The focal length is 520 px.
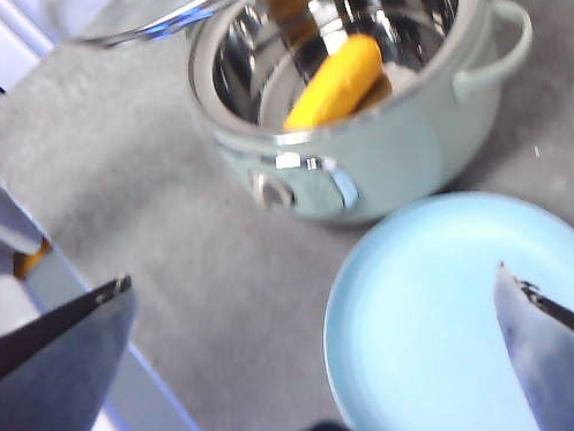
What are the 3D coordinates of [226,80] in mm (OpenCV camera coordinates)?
(-52, -117, 449)

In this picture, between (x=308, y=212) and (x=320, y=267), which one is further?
(x=320, y=267)

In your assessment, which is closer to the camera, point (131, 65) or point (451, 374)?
point (451, 374)

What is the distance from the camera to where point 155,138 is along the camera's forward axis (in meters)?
0.613

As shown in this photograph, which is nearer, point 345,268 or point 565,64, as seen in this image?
point 345,268

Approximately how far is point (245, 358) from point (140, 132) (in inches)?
12.77

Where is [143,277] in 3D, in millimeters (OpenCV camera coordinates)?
(-137, 59, 514)

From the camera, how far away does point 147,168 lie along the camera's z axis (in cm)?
59.2

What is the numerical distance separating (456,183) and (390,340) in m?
0.144

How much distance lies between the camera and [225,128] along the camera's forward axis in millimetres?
379

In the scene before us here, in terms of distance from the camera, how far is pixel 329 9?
0.473 meters

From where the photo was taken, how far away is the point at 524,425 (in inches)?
12.80

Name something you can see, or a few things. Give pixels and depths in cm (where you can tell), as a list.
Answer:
- plate [467, 318]: 37.1 cm
- steamer [357, 110]
- yellow-orange corn [334, 83]: 42.1 cm

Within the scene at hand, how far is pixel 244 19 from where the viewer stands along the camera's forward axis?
0.464 metres

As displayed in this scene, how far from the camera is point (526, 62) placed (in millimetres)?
462

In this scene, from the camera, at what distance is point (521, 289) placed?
0.393 feet

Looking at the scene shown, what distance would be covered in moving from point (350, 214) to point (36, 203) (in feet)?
1.351

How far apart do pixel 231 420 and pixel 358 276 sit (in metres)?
0.145
